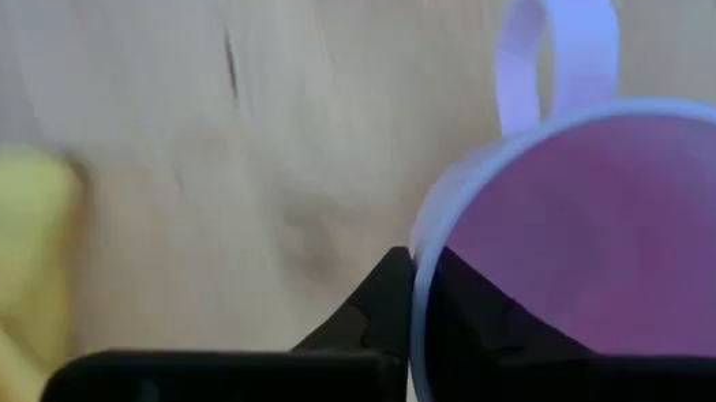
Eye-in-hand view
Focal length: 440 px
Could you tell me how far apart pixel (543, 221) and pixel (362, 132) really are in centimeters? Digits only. 7.7
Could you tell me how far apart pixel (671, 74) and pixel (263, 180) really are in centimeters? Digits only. 16.1
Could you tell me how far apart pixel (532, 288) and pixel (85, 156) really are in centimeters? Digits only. 19.6
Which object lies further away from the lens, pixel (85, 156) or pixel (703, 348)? pixel (85, 156)
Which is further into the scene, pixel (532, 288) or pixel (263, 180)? pixel (263, 180)
